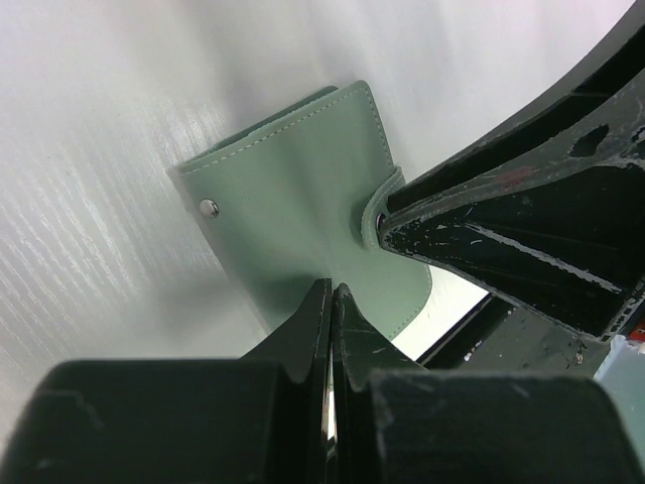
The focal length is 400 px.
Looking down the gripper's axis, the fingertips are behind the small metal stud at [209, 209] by 1.2 cm.
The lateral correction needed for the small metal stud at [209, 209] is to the left.
